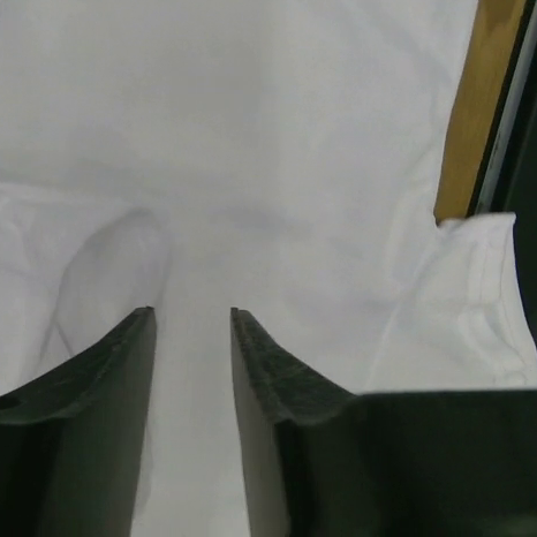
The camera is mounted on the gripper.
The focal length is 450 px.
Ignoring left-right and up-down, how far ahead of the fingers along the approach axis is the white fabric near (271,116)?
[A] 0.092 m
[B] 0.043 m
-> A
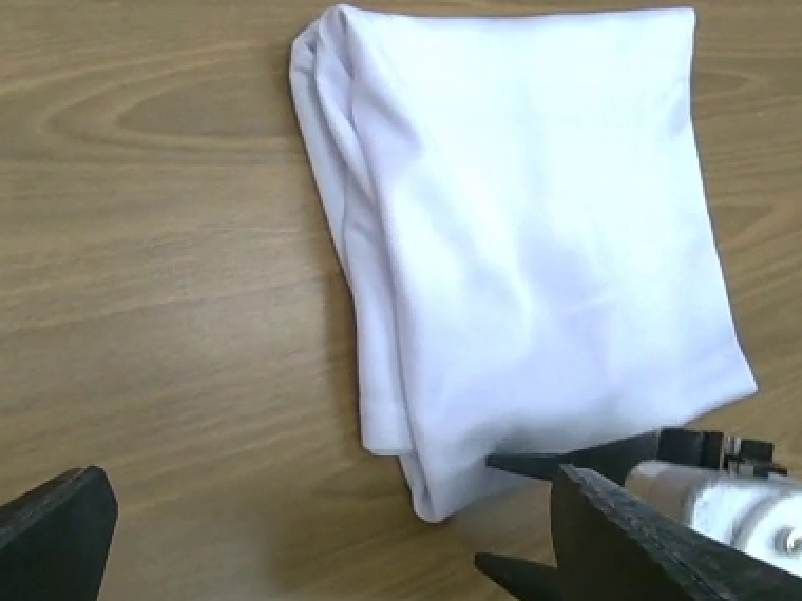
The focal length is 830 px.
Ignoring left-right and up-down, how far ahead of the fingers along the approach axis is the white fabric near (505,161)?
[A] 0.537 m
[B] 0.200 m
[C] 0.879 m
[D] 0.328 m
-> B
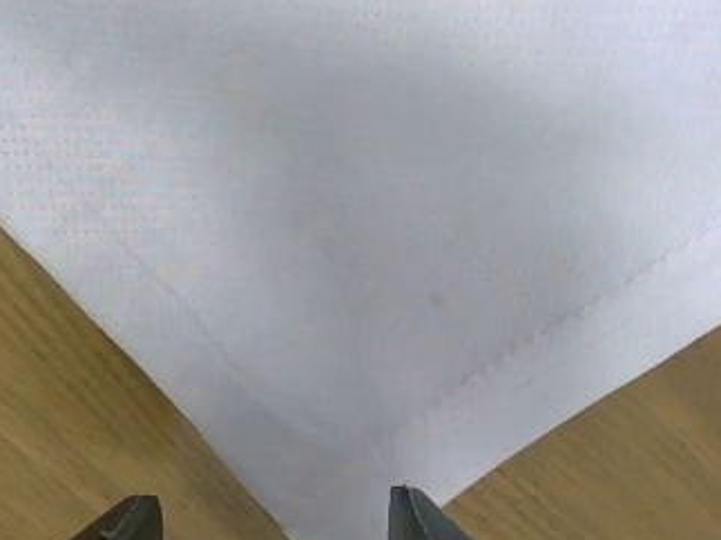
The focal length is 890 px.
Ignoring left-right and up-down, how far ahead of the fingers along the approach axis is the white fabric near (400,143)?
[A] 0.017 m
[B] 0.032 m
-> B
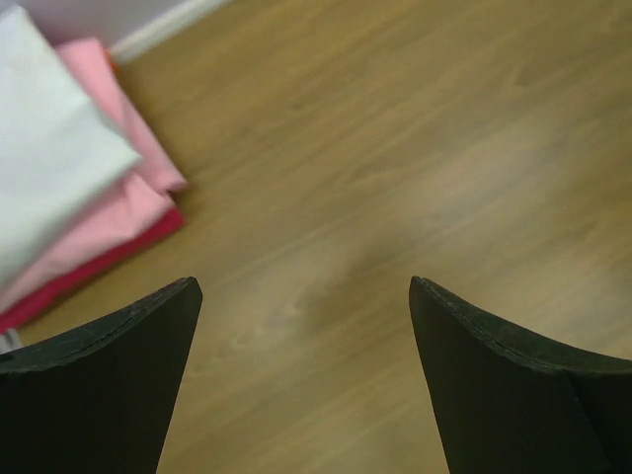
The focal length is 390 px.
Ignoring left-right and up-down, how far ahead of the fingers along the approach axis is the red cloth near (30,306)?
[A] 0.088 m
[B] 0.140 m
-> A
